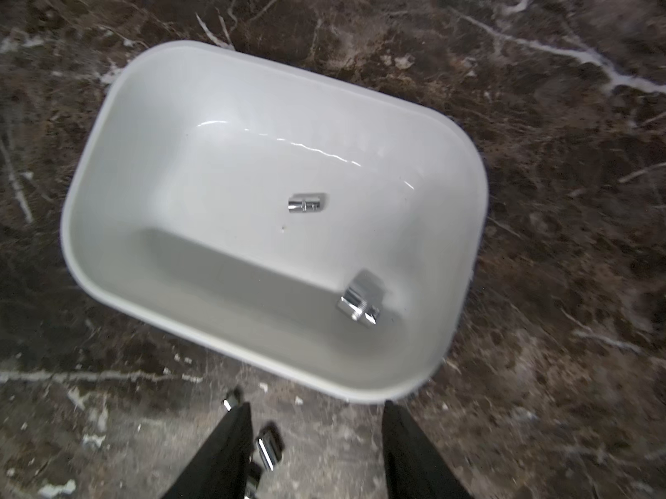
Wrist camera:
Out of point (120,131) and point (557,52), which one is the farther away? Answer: point (557,52)
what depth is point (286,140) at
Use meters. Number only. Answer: 0.230
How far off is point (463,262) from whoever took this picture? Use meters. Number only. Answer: 0.158
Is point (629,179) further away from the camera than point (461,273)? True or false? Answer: true
